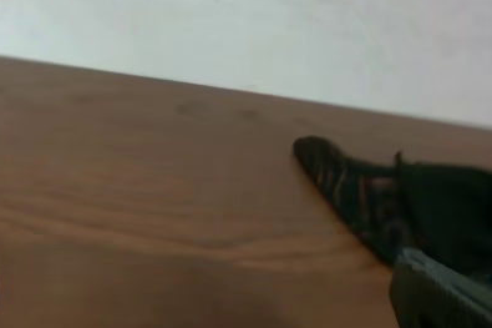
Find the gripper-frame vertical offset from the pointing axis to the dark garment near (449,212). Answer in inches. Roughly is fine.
Down: 6 in
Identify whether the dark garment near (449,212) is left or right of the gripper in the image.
Right
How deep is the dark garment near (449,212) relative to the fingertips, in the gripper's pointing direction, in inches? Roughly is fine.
10 in
